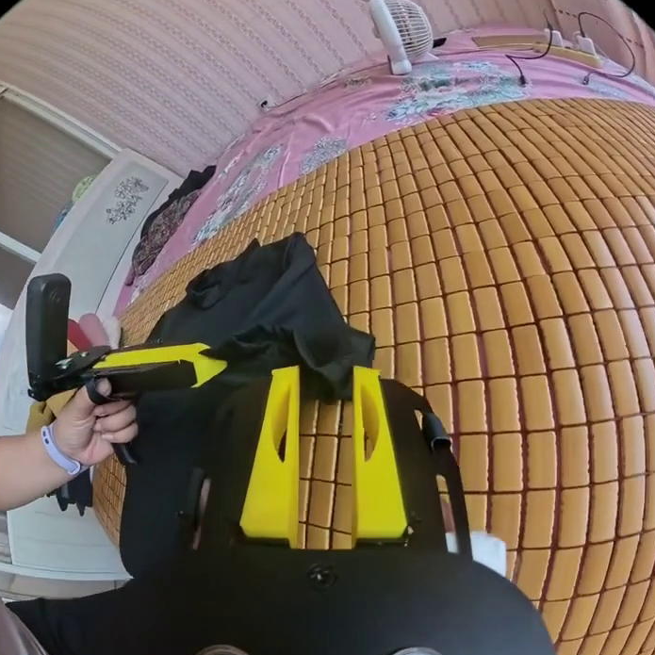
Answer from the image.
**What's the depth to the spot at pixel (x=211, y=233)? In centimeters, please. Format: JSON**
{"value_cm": 68.7}

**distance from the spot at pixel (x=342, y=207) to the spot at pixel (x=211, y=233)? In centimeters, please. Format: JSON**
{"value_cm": 47.5}

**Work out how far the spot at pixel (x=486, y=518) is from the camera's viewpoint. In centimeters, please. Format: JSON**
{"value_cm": 13.1}

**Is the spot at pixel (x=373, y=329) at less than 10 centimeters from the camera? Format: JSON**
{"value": false}

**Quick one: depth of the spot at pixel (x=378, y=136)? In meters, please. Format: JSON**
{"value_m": 0.434}

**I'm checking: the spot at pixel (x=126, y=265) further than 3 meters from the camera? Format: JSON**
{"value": false}

